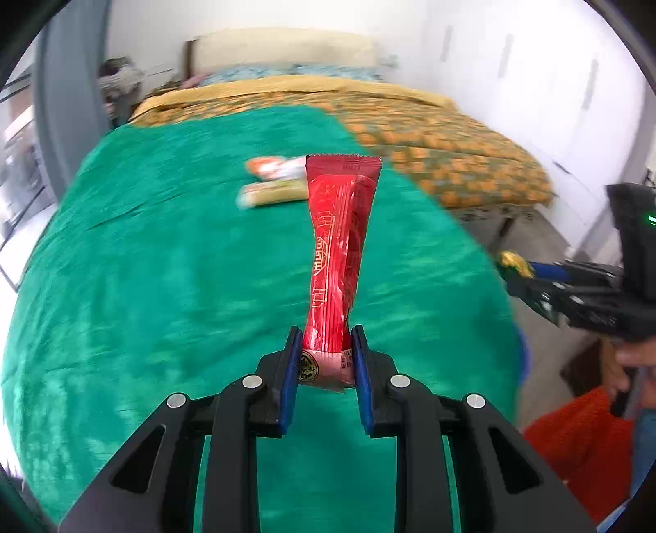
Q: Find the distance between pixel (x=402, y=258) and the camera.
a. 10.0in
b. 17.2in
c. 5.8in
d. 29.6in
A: a
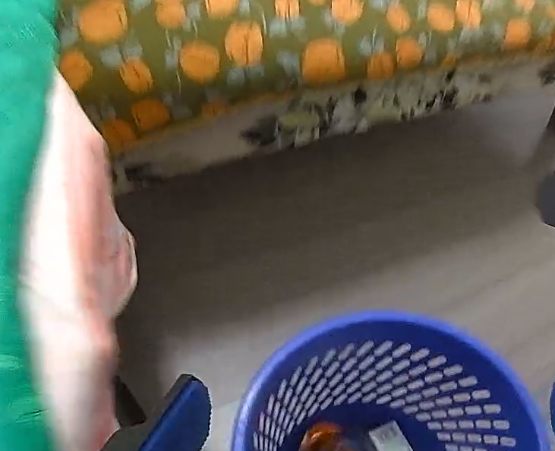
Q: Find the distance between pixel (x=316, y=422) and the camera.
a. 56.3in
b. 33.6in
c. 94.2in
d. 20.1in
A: d
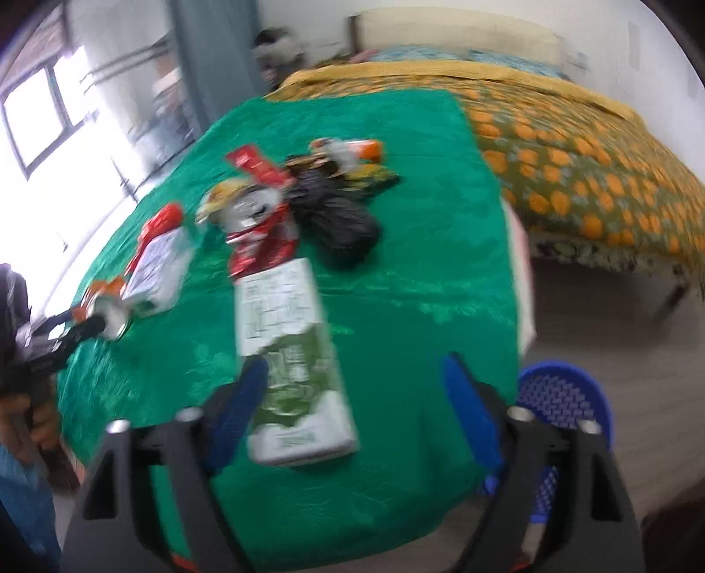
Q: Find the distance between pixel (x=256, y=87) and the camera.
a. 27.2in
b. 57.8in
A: b
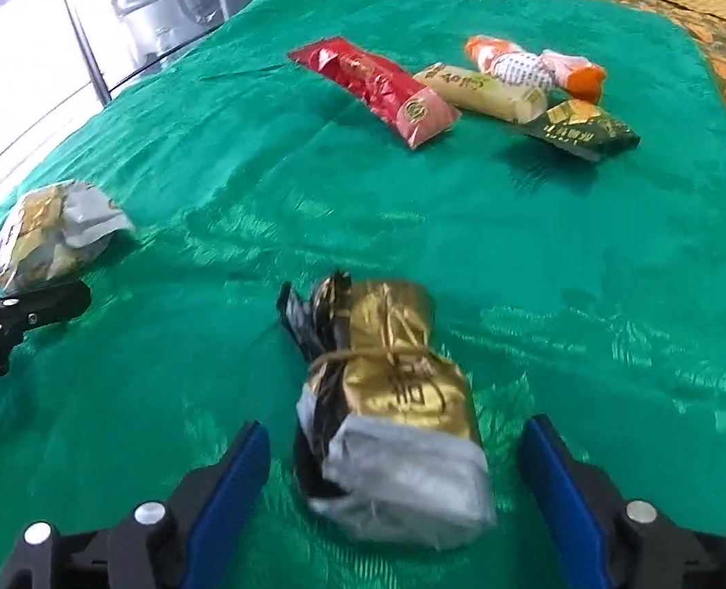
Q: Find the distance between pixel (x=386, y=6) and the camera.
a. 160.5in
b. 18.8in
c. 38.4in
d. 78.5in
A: b
